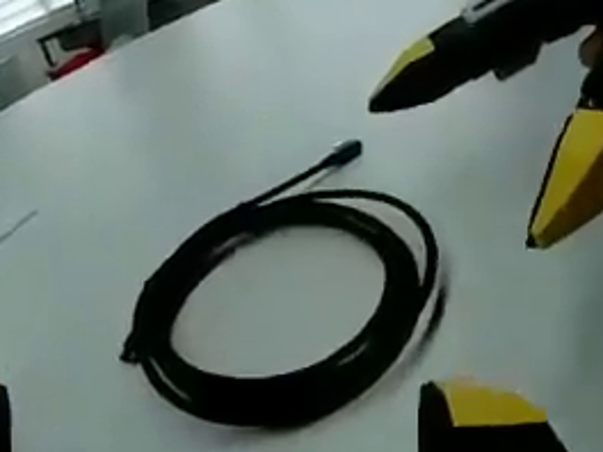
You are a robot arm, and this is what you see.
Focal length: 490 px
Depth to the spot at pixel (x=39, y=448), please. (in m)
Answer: Around 0.161 m
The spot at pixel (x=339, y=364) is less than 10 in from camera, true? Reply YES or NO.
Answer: YES
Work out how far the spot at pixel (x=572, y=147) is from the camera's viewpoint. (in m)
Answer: Around 0.136 m
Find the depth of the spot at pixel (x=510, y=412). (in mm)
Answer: Around 92 mm
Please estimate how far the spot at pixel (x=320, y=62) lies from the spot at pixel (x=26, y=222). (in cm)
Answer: Around 34.8 cm
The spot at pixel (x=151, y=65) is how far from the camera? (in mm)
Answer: Around 771 mm
